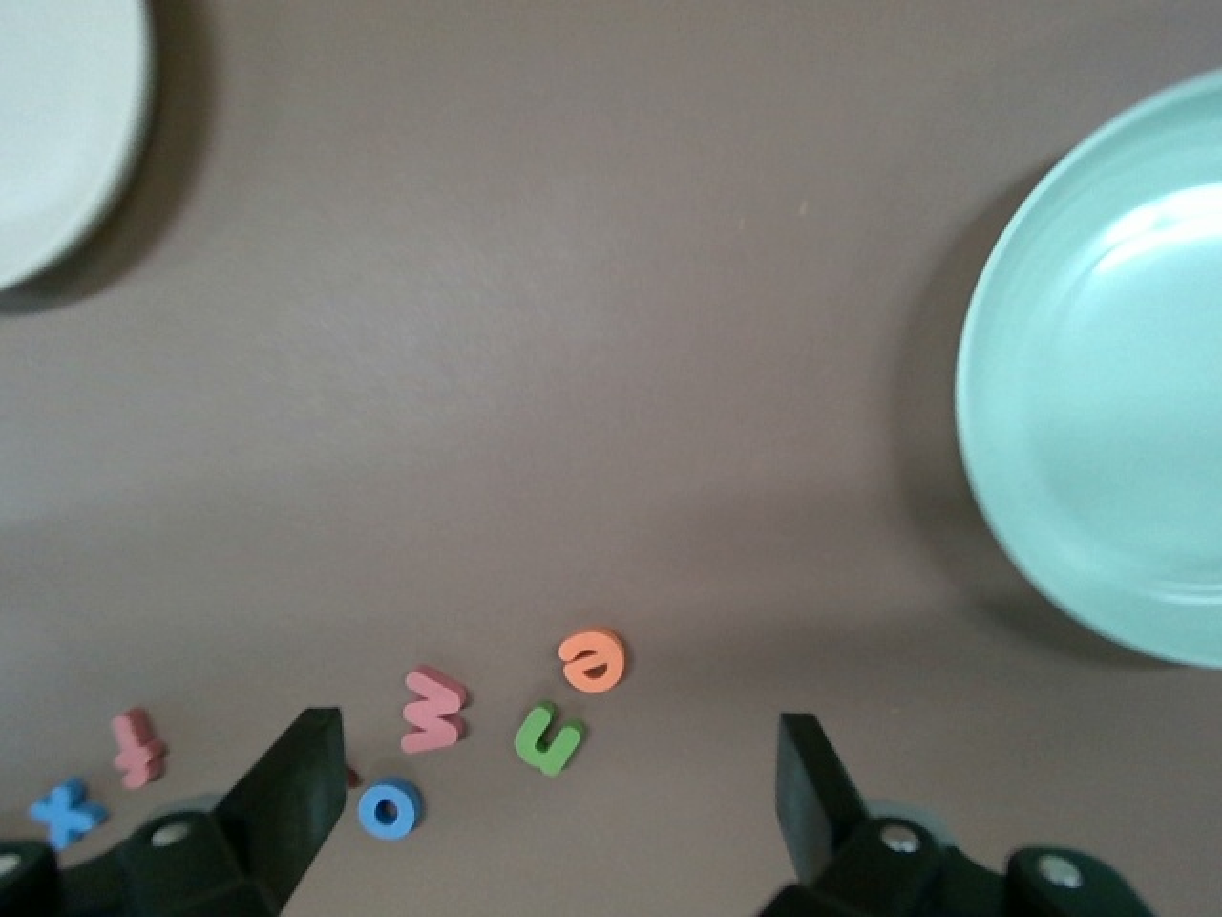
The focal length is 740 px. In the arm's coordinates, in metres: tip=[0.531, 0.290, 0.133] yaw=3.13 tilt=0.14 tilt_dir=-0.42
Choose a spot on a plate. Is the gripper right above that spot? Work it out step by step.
Plate: pixel (1089, 377)
Going straight down, the gripper lands at: (628, 587)
Gap right in the picture: about 0.171 m
Gap up in the picture: about 0.082 m
Picture right, in the arm's axes = (cos(yaw), sin(yaw)) = (cos(3.13), sin(3.13)) = (-1.000, 0.012)
Picture up, in the arm's axes = (-sin(yaw), cos(yaw)) = (-0.012, -1.000)
Move = gap right * picture right + gap up * picture up = 0.171 * (-1.000, 0.012) + 0.082 * (-0.012, -1.000) = (-0.172, -0.080) m
Target = tip + move = (0.531, 0.290) + (-0.172, -0.080) = (0.359, 0.210) m
Length of the move = sqrt((-0.172)^2 + (-0.080)^2) = 0.190 m
Lined up (within 0.02 m)? 0.190 >= 0.02, so no
